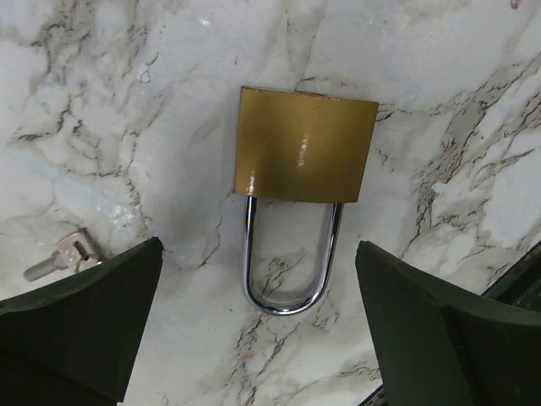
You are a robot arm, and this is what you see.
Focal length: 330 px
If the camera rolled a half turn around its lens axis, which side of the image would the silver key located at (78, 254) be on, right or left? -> right
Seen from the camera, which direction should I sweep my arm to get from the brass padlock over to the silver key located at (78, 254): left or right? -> left
